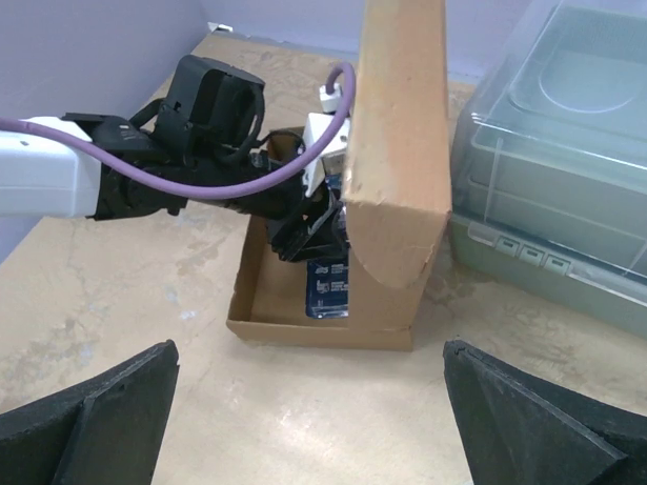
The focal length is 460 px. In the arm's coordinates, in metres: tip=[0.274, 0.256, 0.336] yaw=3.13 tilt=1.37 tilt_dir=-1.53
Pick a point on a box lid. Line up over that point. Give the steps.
Box lid: pixel (399, 158)
Going straight down, the gripper lands at: (396, 465)
Error right in the image ≈ 0.036 m
Error up in the image ≈ 0.128 m
Image right, in the arm's axes = (cos(yaw), sin(yaw)) = (cos(3.13), sin(3.13)) = (-1.000, 0.012)
Image up, in the arm's axes = (-sin(yaw), cos(yaw)) = (-0.012, -1.000)
Move = error right × image right + error up × image up = 0.036 × (-1.000, 0.012) + 0.128 × (-0.012, -1.000) = (-0.038, -0.128) m
Target = tip + move = (0.274, 0.256) + (-0.038, -0.128) = (0.236, 0.128) m
Distance to move = √((-0.038)² + (-0.128)²) = 0.134 m
Lined up to begin with (within 0.02 m)? 0.134 ≥ 0.02, so no
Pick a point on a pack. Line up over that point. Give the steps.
Pack: pixel (330, 286)
Going straight down, the gripper lands at: (396, 465)
Error right in the image ≈ -0.056 m
Error up in the image ≈ 0.184 m
Image right, in the arm's axes = (cos(yaw), sin(yaw)) = (cos(3.13), sin(3.13)) = (-1.000, 0.012)
Image up, in the arm's axes = (-sin(yaw), cos(yaw)) = (-0.012, -1.000)
Move = error right × image right + error up × image up = -0.056 × (-1.000, 0.012) + 0.184 × (-0.012, -1.000) = (0.054, -0.185) m
Target = tip + move = (0.274, 0.256) + (0.054, -0.185) = (0.328, 0.071) m
Distance to move = √(0.054² + (-0.185)²) = 0.193 m
Lined up to begin with (within 0.02 m)? 0.193 ≥ 0.02, so no
